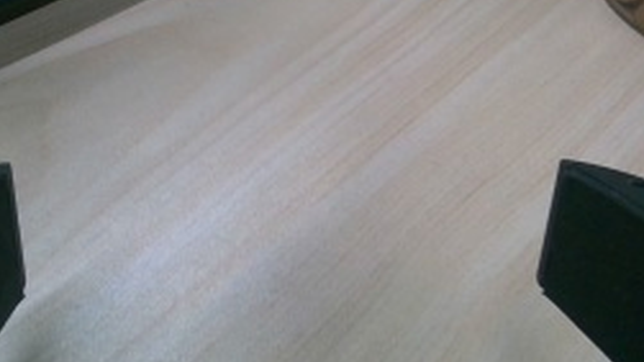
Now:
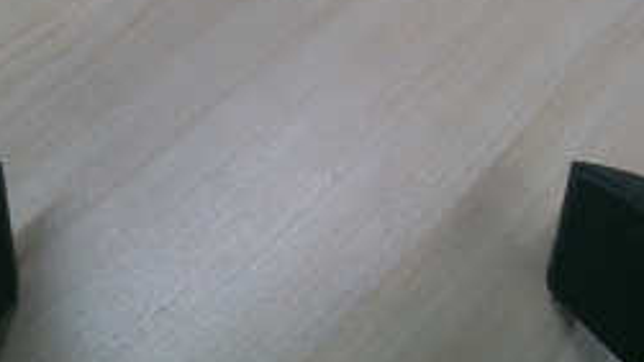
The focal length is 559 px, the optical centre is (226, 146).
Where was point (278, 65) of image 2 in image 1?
[206, 292]
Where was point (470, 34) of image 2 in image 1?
[384, 269]
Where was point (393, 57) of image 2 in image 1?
[314, 290]
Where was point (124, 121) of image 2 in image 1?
[50, 347]
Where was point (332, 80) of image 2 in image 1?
[255, 312]
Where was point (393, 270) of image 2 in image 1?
out of view
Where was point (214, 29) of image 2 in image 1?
[148, 248]
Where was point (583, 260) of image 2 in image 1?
on the gripper
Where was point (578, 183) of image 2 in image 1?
on the gripper
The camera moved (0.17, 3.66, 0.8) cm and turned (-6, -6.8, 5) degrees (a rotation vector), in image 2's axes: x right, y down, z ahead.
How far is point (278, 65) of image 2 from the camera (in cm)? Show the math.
In image 1: (206, 292)
Lens distortion: small
Corrected for the turn = (206, 292) rotated by (6, 6.8, -5) degrees = (282, 230)
Shift in y = 230 - 65 = 165 px
Pixels from centre = 230 - 146 = 84 px
Depth = (focal length * move down - pixels from centre * move ahead) / shift = (559 * 3.66 - 84 * 0.8) / 165 = (2045.94 - 67.2) / 165 = 1978.74 / 165 = 12.0 cm
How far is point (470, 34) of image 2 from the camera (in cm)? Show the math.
In image 1: (384, 269)
Lens distortion: small
Corrected for the turn = (384, 269) rotated by (6, 6.8, -5) degrees = (463, 195)
Shift in y = 195 - 34 = 161 px
Pixels from centre = 195 - 146 = 49 px
Depth = (focal length * move down - pixels from centre * move ahead) / shift = (559 * 3.66 - 49 * 0.8) / 161 = (2045.94 - 39.2) / 161 = 2006.74 / 161 = 12.5 cm
